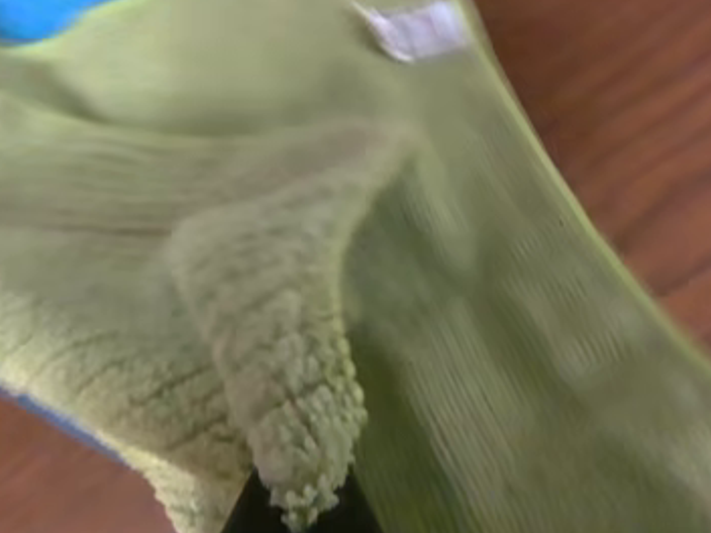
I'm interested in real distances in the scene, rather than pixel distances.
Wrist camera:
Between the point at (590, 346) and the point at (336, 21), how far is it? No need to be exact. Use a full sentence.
In the real scene, the point at (336, 21) and the point at (590, 346) are separated by 15 centimeters, point to point.
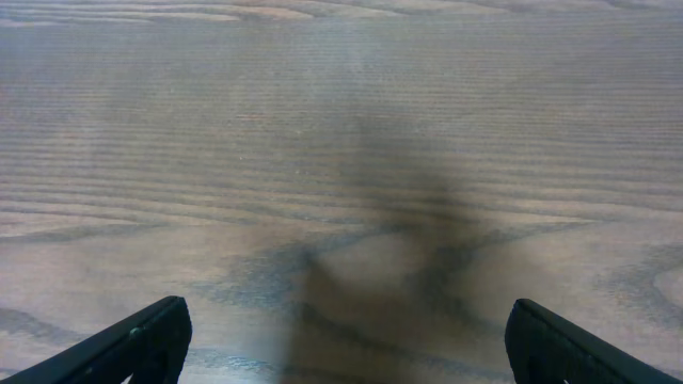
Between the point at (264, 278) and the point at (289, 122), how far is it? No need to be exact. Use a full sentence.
In the real scene, the point at (289, 122) and the point at (264, 278) are separated by 11 centimeters, point to point.
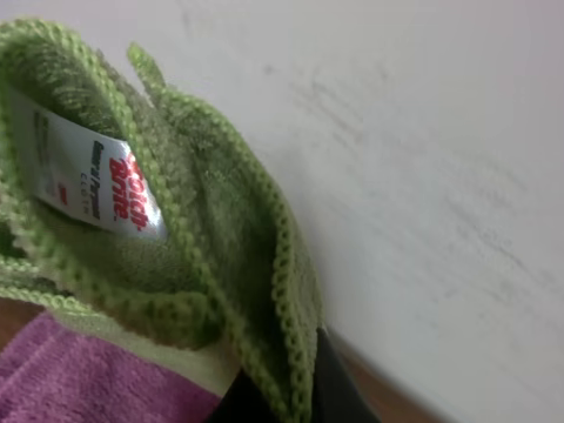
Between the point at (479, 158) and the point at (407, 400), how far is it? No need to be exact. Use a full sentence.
In the real scene, the point at (407, 400) and the point at (479, 158) are separated by 22 centimeters, point to point.
